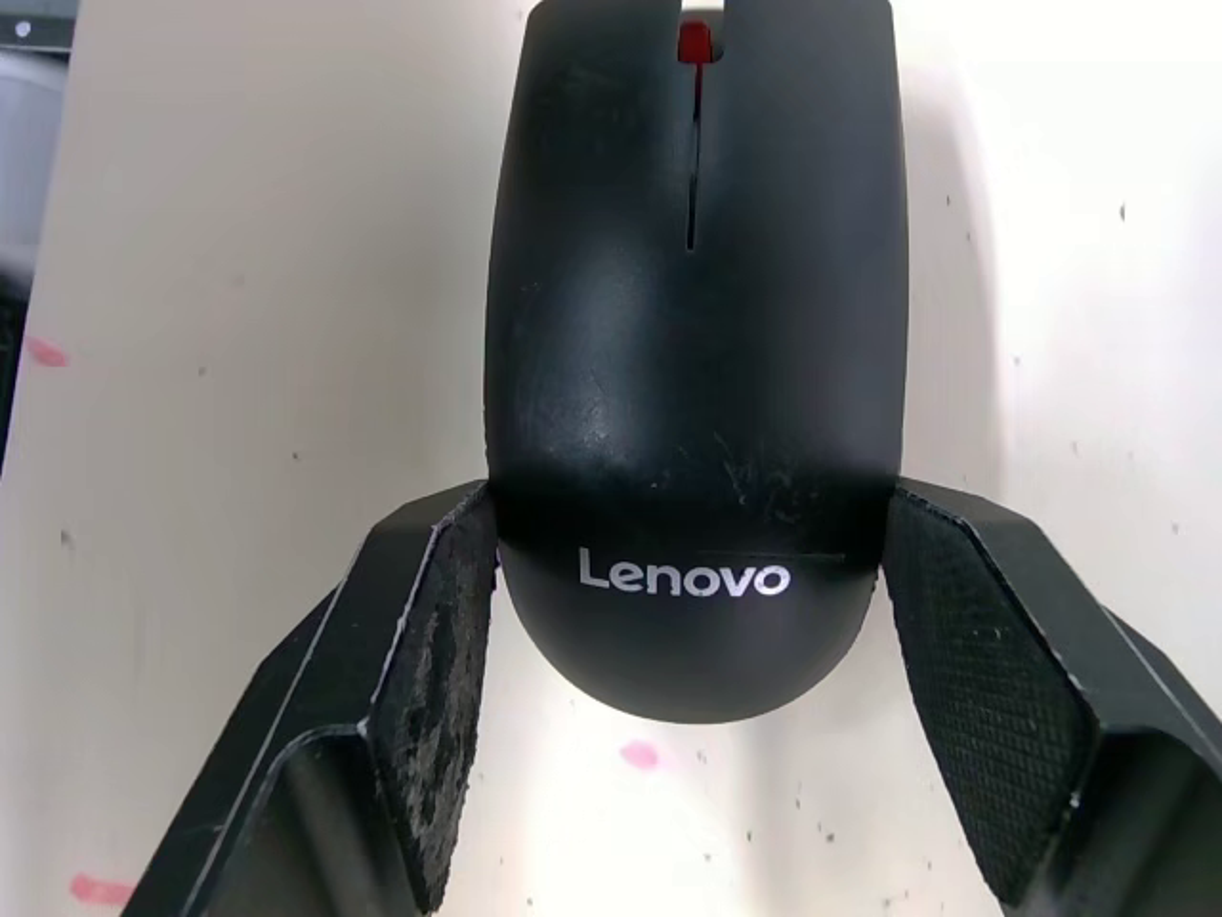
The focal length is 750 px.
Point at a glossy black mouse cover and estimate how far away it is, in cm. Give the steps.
Pixel: (697, 285)
Endpoints: (695, 65), (695, 721)
Size in the image = 721 − 65 = 656 px
True size ≈ 8.7 cm
Distance from the camera = focal length × true size ÷ size in the image = 750 × 8.7 ÷ 656 = 9.9 cm
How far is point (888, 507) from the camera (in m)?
0.099
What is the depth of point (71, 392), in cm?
13.2
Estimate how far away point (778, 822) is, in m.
0.113
